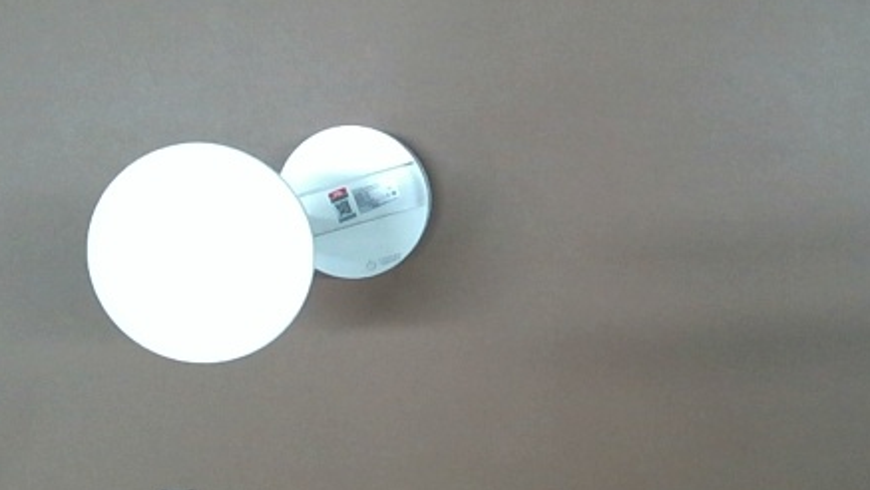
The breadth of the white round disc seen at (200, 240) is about 11.6 cm.
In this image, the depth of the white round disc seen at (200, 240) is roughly 40.5 cm.
